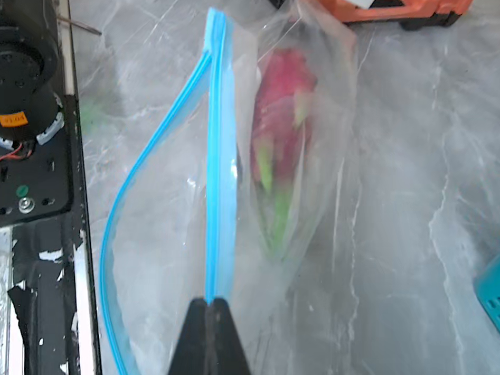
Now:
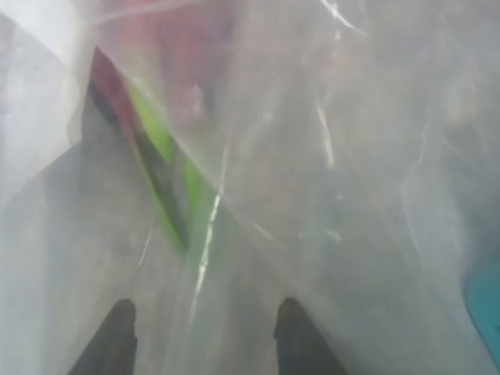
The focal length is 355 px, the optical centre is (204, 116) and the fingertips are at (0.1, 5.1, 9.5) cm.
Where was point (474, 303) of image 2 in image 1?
[479, 292]
